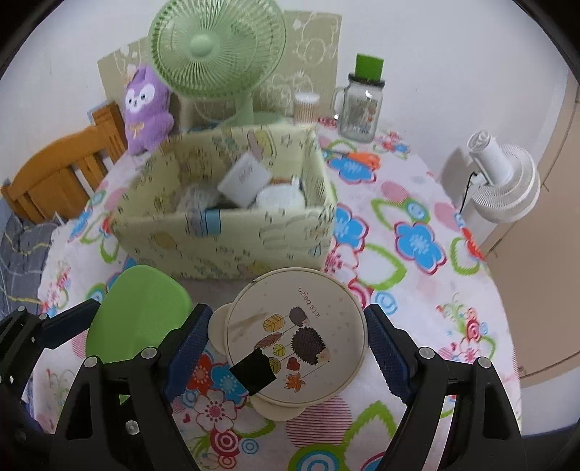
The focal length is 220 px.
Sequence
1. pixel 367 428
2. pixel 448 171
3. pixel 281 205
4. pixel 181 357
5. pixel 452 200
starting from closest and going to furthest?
pixel 181 357 → pixel 367 428 → pixel 281 205 → pixel 448 171 → pixel 452 200

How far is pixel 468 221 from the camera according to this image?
2.976 feet

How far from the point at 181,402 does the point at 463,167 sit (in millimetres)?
1009

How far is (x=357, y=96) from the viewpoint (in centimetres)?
33.7

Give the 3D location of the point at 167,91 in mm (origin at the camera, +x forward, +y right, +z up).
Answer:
(346, -267, 346)

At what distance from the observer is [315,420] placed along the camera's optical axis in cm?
15.3

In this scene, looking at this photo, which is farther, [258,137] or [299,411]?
[258,137]

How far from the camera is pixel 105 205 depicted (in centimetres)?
31.6

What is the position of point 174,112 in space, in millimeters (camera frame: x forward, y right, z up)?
(444, -294, 350)

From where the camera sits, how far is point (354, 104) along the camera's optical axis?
35.4 cm

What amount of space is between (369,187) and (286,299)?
27.7cm

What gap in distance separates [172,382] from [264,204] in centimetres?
19.6

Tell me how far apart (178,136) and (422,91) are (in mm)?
617

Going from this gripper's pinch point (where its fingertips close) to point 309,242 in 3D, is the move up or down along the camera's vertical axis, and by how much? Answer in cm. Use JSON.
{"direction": "up", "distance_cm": 4.1}

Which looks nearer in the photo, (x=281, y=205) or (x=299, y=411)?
(x=299, y=411)

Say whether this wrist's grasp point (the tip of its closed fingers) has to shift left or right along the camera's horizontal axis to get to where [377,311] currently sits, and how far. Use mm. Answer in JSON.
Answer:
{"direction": "right", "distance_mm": 45}

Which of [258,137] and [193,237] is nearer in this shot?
[193,237]

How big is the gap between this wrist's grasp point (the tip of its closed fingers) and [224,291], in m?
0.12

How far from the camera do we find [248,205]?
27.6cm

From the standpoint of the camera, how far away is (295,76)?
413mm

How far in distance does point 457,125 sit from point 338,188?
0.59 meters

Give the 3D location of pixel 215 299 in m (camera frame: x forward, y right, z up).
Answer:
(0.221, -0.076, -0.054)

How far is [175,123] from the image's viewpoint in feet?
1.54

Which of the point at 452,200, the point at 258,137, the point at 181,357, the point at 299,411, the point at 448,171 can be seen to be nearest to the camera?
the point at 181,357

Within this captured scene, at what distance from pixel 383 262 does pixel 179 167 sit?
296 mm

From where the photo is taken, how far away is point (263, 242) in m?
0.17

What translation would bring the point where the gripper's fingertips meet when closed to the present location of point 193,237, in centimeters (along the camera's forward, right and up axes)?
(3.5, -7.6, 4.5)
